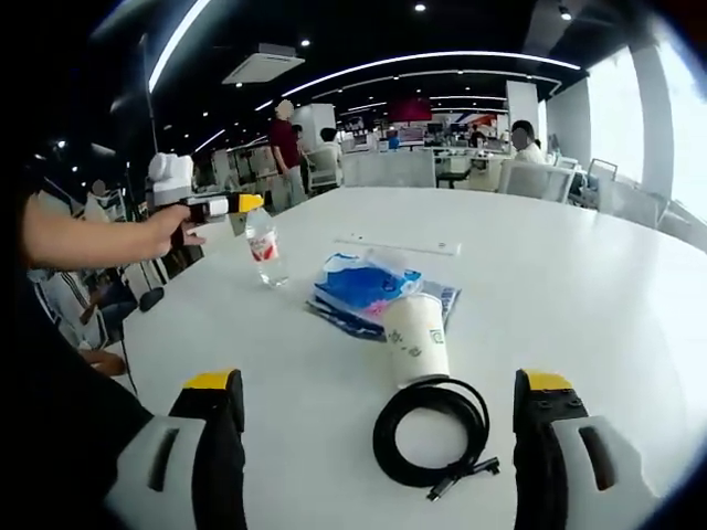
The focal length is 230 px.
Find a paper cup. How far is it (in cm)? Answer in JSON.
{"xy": [413, 325], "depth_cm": 21.5}
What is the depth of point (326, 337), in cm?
30.8
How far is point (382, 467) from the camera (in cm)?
14.8
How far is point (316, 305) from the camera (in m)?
0.346
